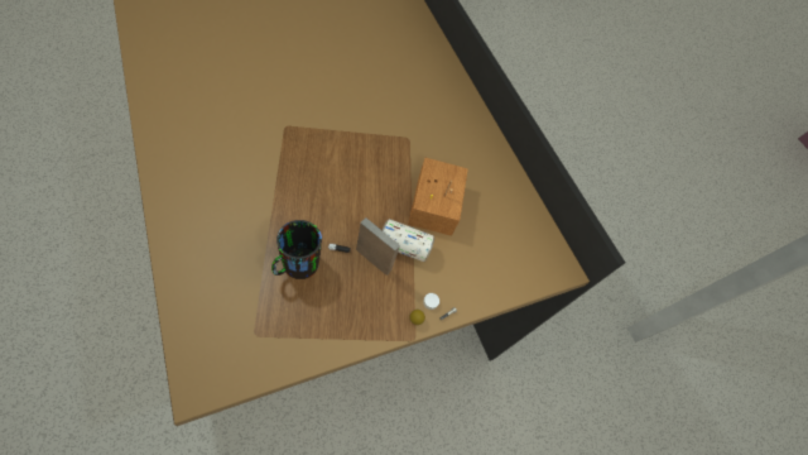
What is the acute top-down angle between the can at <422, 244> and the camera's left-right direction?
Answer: About 19 deg
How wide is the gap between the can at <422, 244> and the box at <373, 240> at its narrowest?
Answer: About 2.0 cm
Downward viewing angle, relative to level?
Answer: About 59 deg
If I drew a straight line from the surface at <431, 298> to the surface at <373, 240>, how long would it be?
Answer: About 19.2 cm
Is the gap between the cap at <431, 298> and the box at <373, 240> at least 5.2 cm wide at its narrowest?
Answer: Yes
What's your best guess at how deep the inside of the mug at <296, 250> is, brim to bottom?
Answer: About 11.5 cm
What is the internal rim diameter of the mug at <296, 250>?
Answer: About 8.4 cm
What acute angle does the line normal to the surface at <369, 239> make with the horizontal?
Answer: About 1 deg
